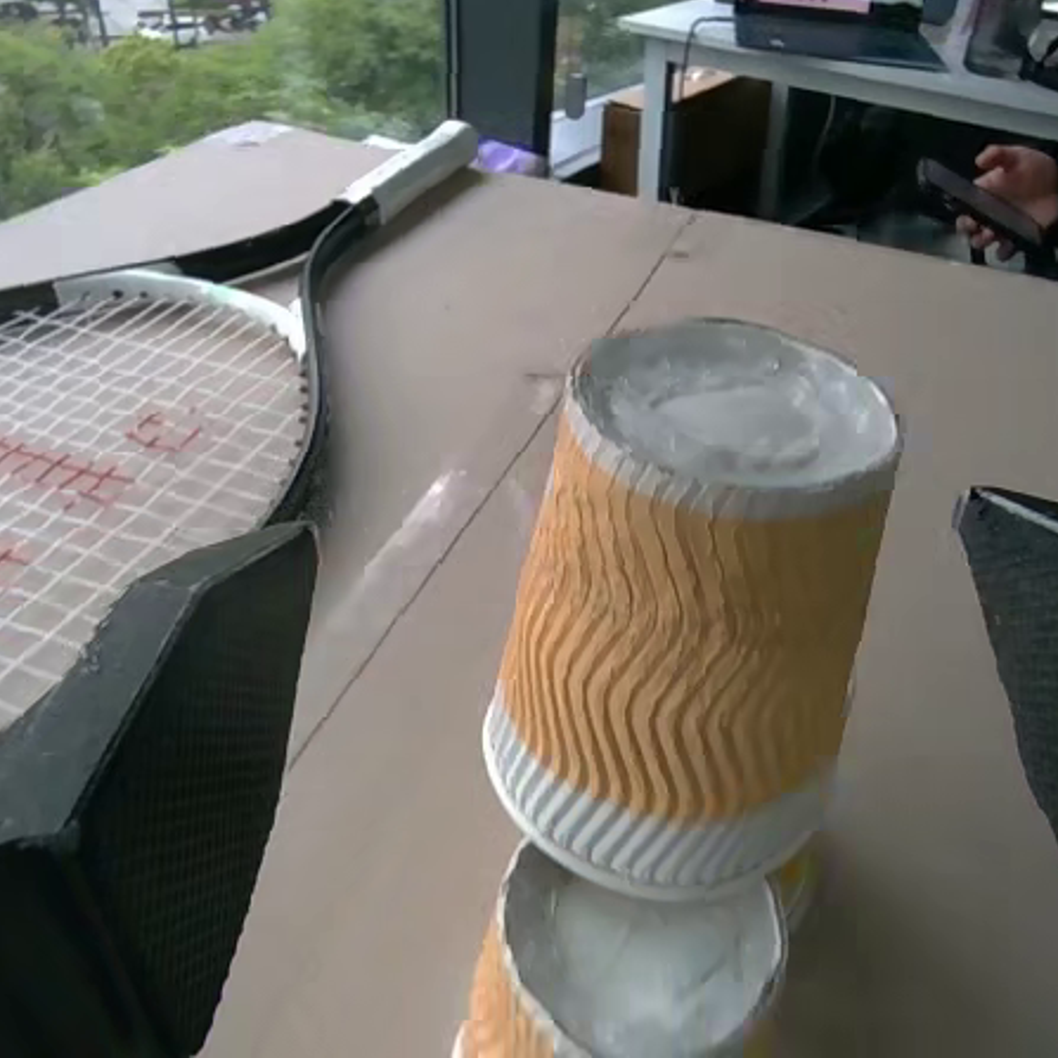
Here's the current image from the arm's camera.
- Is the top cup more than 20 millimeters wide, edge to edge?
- yes
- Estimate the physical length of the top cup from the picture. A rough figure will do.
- About 103 millimeters.
